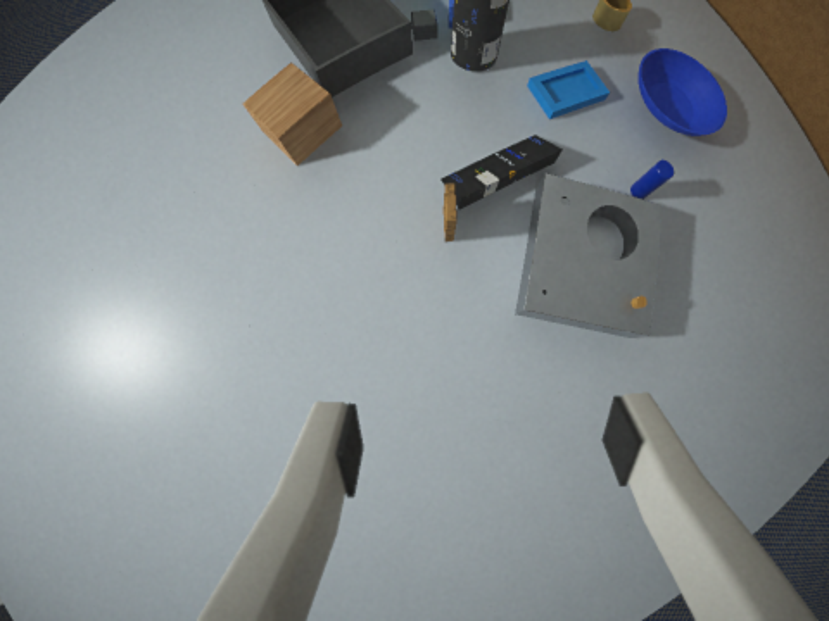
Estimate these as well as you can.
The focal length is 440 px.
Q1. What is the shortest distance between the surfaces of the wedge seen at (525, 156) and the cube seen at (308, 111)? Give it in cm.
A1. 12.2 cm

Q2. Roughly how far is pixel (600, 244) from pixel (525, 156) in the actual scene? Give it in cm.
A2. 11.4 cm

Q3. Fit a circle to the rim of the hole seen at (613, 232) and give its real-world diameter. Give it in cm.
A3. 5.3 cm

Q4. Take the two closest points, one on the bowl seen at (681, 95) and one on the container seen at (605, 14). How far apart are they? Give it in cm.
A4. 6.3 cm

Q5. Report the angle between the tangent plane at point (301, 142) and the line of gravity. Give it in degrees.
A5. 0°

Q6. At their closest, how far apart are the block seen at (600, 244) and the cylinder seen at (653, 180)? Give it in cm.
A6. 1.8 cm

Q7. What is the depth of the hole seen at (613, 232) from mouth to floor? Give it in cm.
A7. 3.5 cm

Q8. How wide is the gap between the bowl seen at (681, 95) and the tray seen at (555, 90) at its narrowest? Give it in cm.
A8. 3.5 cm

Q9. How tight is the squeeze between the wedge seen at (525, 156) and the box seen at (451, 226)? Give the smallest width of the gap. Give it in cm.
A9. 0.6 cm

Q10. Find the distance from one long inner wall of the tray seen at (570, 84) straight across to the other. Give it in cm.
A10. 3.2 cm

